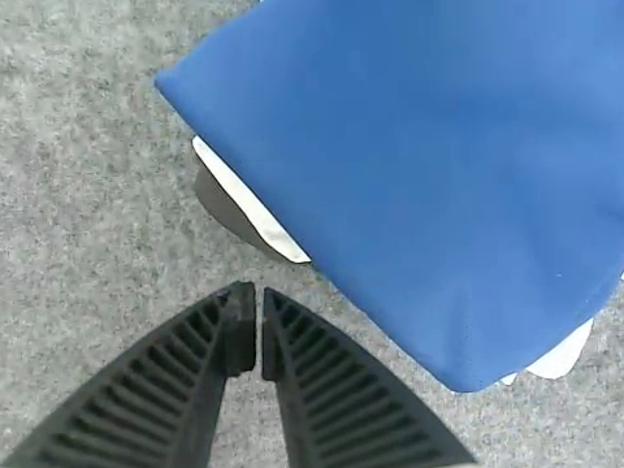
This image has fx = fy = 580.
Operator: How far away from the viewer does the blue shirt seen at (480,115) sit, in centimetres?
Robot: 18.8 cm
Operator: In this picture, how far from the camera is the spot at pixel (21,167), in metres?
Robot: 0.224 m
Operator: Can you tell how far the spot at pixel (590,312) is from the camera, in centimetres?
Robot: 18.6 cm
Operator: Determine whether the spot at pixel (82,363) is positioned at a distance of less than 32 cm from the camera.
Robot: Yes
